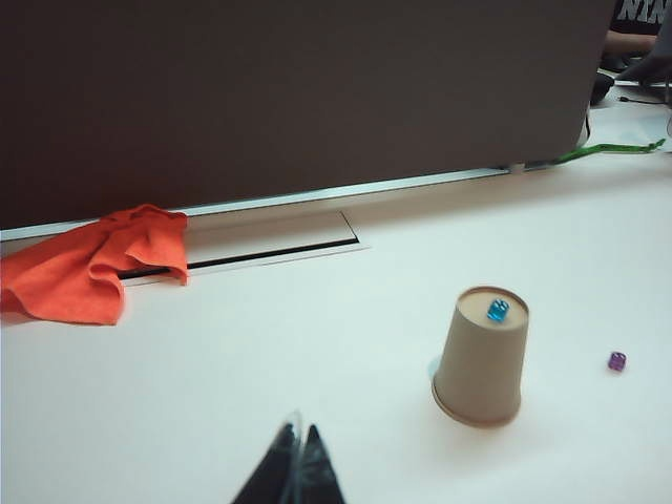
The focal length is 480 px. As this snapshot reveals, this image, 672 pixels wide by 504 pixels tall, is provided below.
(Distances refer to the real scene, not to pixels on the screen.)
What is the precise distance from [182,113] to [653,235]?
2.027 feet

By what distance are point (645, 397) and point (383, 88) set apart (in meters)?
0.463

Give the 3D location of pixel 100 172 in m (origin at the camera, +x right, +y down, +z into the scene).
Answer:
(-0.306, -0.101, 0.599)

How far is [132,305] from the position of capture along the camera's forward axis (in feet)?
1.678

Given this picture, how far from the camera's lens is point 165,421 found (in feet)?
1.262

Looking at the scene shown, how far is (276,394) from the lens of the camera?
0.407 m

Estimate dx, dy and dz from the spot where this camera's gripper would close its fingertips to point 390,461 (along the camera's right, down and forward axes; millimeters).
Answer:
(42, 115, 256)

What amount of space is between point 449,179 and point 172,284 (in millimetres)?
465

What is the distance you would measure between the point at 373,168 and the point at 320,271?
0.217 metres

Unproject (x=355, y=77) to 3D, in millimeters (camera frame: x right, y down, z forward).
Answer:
(14, -230, 622)

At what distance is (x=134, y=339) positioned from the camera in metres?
0.466

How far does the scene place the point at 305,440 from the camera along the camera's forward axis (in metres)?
0.369

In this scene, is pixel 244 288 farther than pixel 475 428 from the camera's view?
Yes

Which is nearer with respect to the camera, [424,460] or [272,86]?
[424,460]

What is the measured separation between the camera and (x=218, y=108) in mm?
595

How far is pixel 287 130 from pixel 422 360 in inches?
14.18

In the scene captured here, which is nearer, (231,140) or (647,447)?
(647,447)

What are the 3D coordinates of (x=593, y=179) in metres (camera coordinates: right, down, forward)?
(0.401, -0.120, 0.772)

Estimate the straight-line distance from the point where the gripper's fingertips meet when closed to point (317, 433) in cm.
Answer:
29.7

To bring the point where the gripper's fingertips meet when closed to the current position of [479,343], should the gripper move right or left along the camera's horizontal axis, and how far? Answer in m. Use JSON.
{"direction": "right", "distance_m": 0.106}

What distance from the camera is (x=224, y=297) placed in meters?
0.520

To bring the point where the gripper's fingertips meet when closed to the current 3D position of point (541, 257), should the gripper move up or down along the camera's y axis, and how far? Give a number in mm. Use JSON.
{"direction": "up", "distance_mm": 32}

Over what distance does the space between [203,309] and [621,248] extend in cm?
50.6

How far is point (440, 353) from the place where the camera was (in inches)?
17.51

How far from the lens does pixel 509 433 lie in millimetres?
370

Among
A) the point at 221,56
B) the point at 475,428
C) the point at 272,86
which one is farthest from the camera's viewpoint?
the point at 272,86

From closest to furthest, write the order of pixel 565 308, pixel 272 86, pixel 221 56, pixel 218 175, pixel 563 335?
pixel 563 335, pixel 565 308, pixel 221 56, pixel 272 86, pixel 218 175
